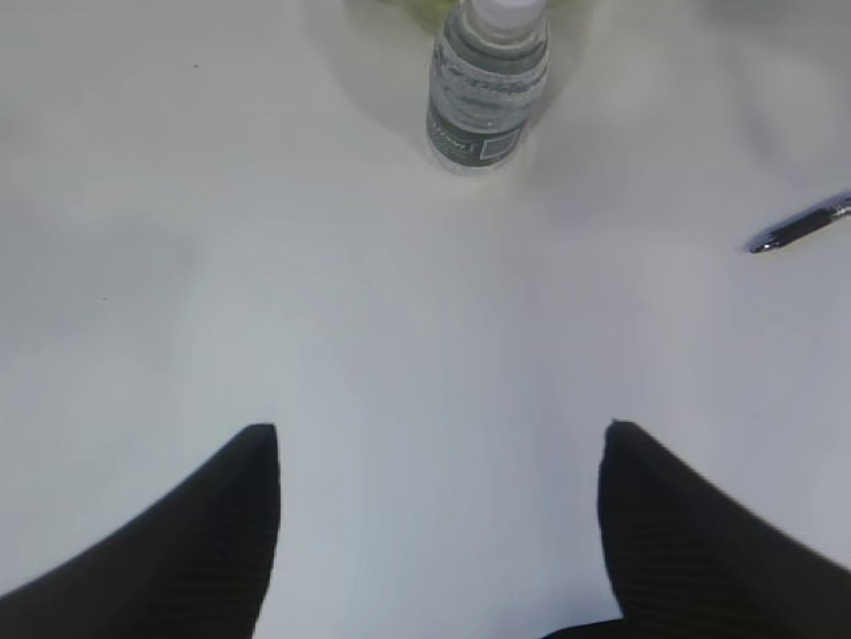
What's the move from fingertips to the bottle @ x=492, y=45, per gripper axis?
A: left by 25 mm, up by 73 mm, forward by 208 mm B: right by 25 mm, up by 73 mm, forward by 208 mm C: right by 25 mm, down by 73 mm, forward by 208 mm D: left by 25 mm, down by 73 mm, forward by 208 mm
=> B: right by 25 mm, up by 73 mm, forward by 208 mm
Tell me which way, left or right, the TCP should go for the black pen @ x=795, y=226.
A: left B: right
=> B: right
How far does the hand have to reach forward to get level with the black pen @ x=795, y=226?
A: 182 mm B: 313 mm
=> B: 313 mm
